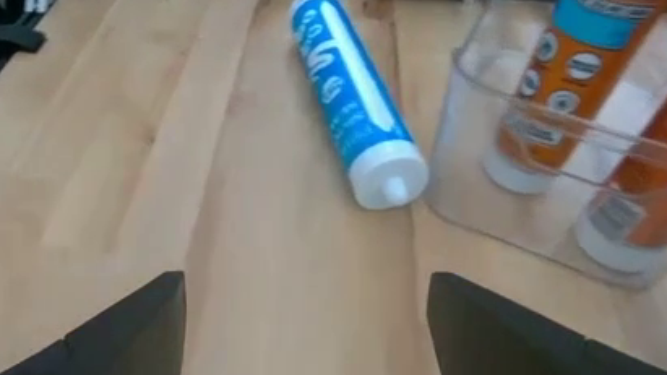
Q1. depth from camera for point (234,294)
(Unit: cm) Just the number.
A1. 29.4

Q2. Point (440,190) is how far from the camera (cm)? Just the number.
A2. 34.3

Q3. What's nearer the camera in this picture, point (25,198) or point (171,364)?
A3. point (171,364)

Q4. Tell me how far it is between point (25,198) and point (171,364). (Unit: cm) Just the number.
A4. 29.3

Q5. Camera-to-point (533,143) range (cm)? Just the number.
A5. 28.7

